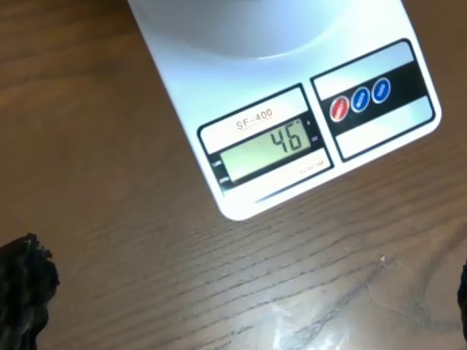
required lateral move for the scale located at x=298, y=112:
right
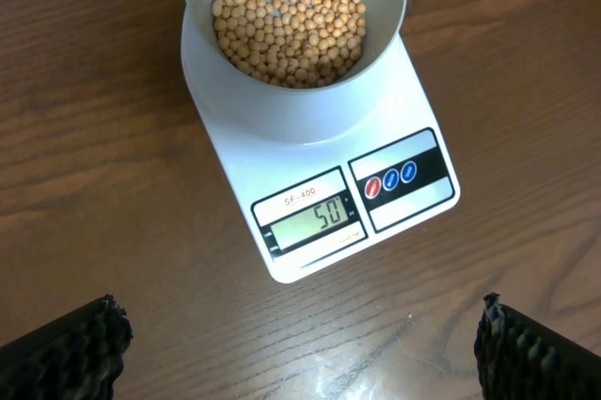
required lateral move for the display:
right
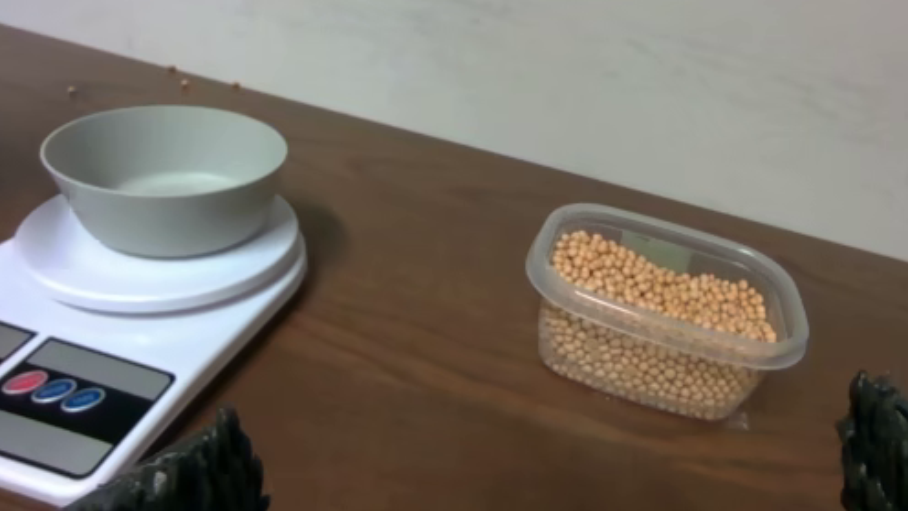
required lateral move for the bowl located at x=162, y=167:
left
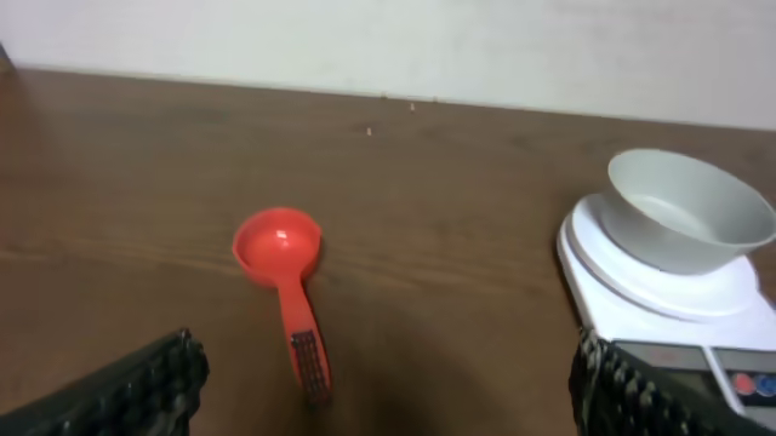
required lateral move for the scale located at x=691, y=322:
right
